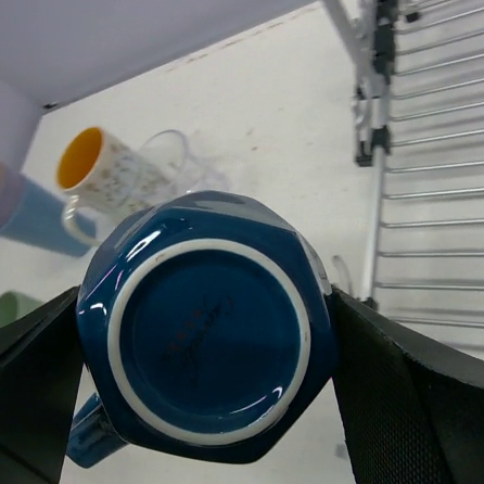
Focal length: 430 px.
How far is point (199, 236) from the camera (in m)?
0.10
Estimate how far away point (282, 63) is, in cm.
52.4
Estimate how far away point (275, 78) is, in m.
0.52
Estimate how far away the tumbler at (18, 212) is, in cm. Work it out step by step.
Physical size ≈ 7.6 cm
Edge pixels: (8, 237), (31, 180)
Size in the image = √((31 - 8)² + (237 - 180)²) = 61 px
Depth = focal length × physical size / size in the image = 430 × 7.6 / 61 = 53.6 cm
